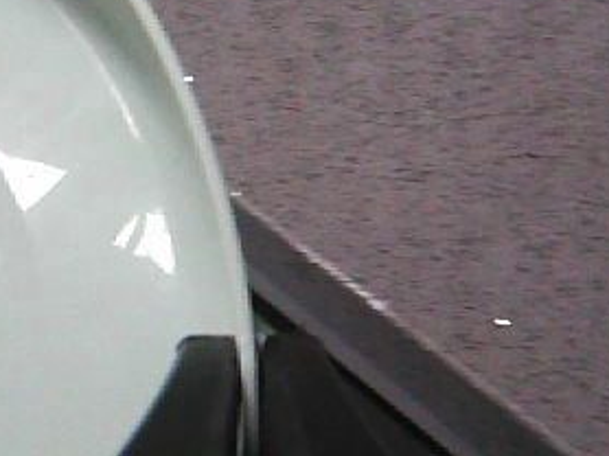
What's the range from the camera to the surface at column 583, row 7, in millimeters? Roughly 490 mm from the viewpoint.
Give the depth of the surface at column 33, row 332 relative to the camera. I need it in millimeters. It's about 143 mm away.
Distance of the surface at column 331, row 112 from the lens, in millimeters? Close to 459 mm.
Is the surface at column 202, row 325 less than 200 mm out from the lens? yes
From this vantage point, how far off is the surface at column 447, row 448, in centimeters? Around 37.0 cm.
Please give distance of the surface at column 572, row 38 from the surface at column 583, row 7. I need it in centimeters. Estimated: 2.5 cm.
